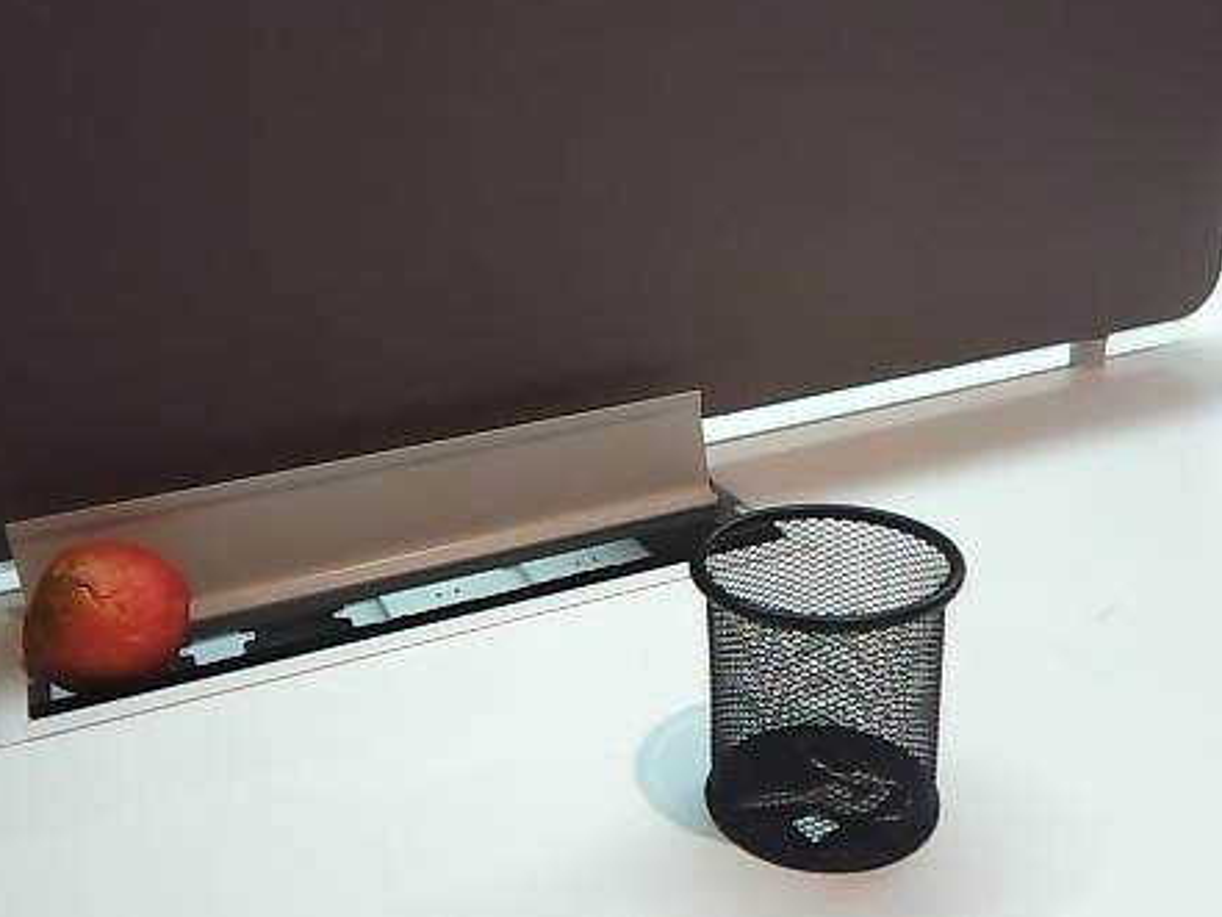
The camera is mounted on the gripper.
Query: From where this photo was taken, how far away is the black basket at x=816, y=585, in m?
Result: 0.465 meters
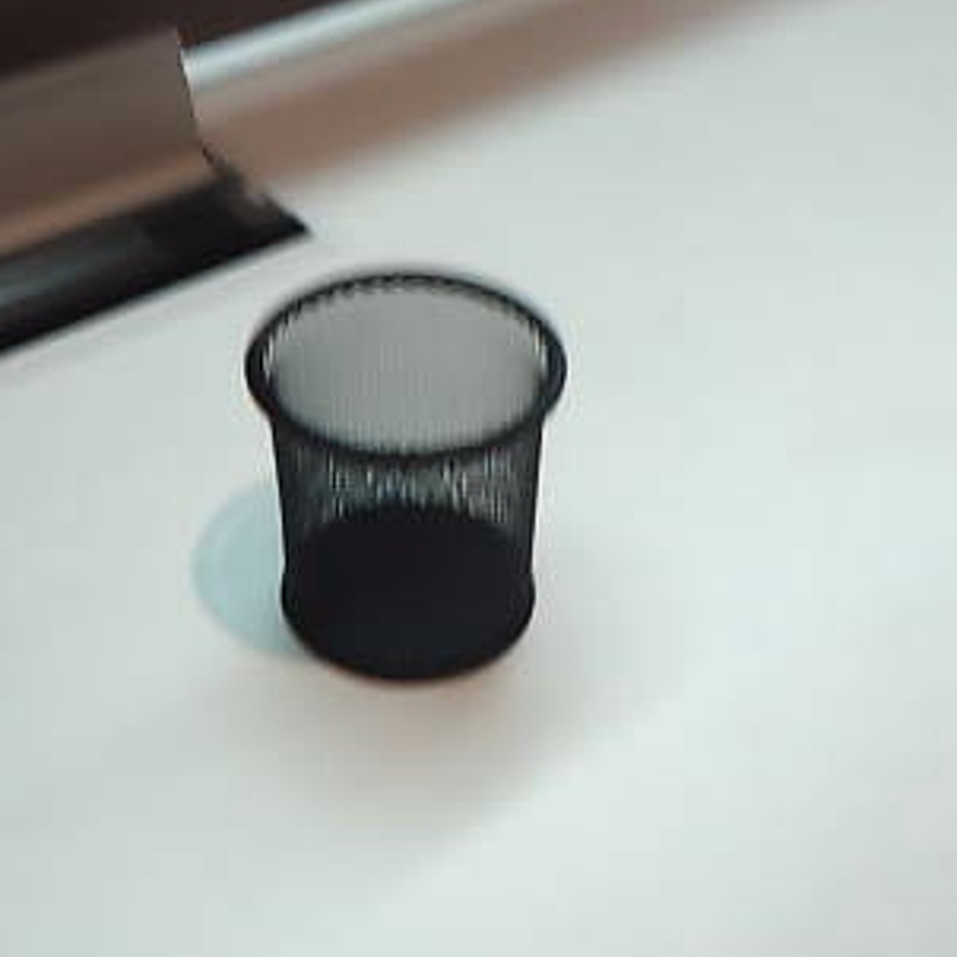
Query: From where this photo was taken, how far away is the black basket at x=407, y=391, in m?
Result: 0.457 meters
